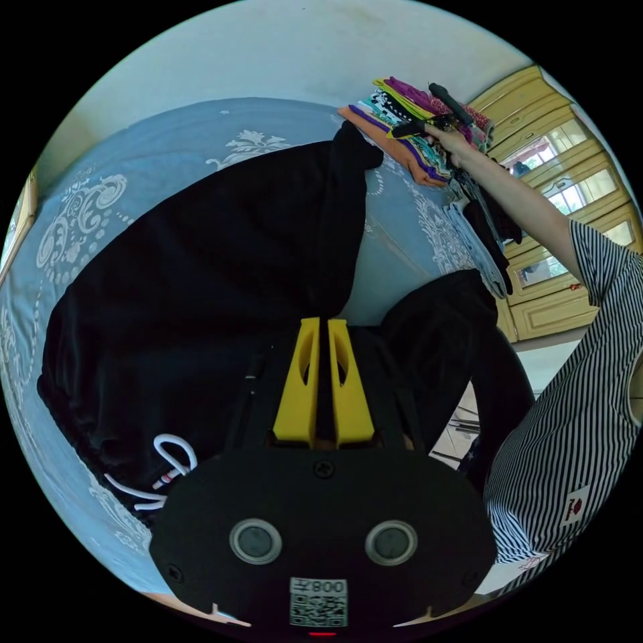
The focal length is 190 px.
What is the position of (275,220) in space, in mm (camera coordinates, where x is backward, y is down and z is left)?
(-406, -258, 116)

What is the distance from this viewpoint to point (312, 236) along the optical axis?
1.447 feet

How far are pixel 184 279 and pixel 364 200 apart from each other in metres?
0.595

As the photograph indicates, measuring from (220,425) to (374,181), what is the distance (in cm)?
99.3

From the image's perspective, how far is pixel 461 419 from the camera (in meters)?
1.536

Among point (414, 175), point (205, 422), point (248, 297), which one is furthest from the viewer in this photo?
point (414, 175)

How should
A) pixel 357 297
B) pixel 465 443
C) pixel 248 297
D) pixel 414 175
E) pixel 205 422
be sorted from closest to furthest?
pixel 205 422 < pixel 248 297 < pixel 357 297 < pixel 414 175 < pixel 465 443

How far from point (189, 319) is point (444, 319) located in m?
0.733

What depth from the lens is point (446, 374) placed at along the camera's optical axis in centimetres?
53.9

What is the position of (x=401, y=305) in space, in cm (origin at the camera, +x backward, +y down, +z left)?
(-52.5, -6.5, -22.9)

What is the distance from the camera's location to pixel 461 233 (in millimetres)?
912

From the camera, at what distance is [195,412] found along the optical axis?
0.847ft

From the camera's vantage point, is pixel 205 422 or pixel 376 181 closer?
pixel 205 422

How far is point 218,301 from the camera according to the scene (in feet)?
1.044

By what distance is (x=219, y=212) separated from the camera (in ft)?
1.144

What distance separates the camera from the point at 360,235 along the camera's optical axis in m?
0.513

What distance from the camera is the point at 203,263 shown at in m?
0.316

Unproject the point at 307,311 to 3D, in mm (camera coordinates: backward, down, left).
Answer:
(-392, -35, 33)

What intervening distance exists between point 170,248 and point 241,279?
6.86 inches

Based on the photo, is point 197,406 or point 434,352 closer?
point 197,406

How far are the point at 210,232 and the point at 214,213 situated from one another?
0.184 feet

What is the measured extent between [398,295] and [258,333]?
1.395 ft

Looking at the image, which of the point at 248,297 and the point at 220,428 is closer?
the point at 220,428
